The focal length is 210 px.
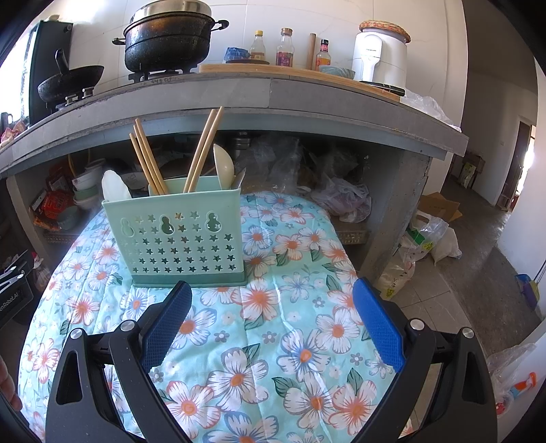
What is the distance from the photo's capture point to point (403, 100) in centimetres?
37.7

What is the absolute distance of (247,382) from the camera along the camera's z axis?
0.176 meters

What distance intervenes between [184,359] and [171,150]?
0.779 metres

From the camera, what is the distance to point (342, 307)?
271mm

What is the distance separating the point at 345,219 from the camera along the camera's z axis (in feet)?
2.175

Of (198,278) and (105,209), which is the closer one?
(105,209)

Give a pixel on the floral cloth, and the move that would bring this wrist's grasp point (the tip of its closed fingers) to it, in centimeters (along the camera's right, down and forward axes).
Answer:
(259, 307), offset (-1.5, 7.0, 12.9)

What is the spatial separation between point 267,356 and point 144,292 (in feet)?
0.634

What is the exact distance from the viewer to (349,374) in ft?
0.628

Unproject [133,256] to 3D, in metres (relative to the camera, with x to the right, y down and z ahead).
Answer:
(-0.190, 0.043, 0.243)

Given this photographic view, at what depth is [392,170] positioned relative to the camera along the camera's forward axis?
0.513 m

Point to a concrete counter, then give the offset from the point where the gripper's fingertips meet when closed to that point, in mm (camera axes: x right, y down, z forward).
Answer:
(273, 89), offset (4, -270, 177)

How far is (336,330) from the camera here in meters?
0.242

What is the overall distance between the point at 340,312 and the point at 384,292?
0.698 meters

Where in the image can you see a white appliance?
[381, 55]

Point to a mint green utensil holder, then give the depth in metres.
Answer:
(177,235), 0.238 metres

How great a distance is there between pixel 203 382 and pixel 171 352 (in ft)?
0.169

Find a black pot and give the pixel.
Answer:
(169,37)

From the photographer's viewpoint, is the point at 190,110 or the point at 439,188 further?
the point at 439,188

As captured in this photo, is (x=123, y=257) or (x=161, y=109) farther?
(x=161, y=109)

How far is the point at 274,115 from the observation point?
36.2 cm

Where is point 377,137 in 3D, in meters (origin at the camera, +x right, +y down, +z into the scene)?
(0.249, -0.205, 0.413)
